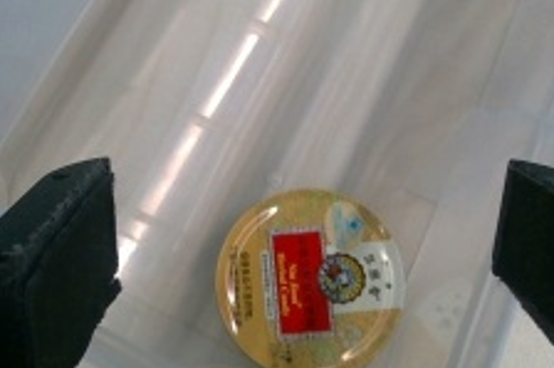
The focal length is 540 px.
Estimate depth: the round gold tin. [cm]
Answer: Looks like 19.9 centimetres.
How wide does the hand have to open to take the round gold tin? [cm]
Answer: It measures about 6.9 centimetres.
